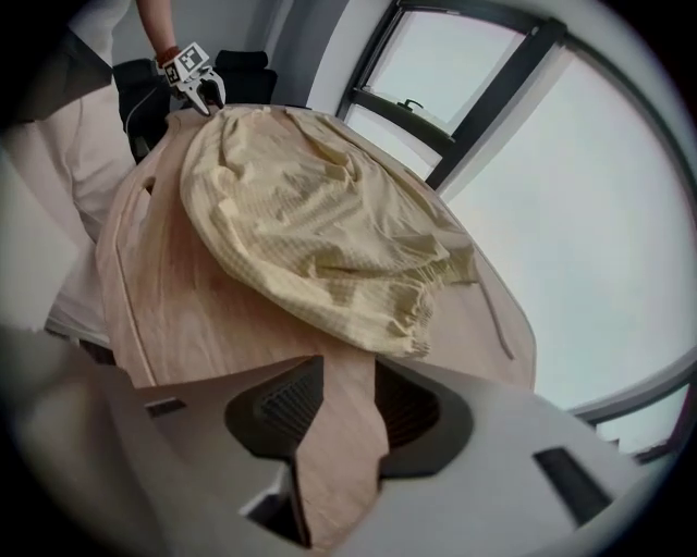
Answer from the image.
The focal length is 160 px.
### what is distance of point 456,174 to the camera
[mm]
628mm

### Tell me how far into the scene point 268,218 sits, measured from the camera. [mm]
159mm

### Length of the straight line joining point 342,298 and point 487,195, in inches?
35.0in

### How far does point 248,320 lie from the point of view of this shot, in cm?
11.5cm

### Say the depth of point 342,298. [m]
0.135m

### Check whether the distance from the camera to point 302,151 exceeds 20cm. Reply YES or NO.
YES

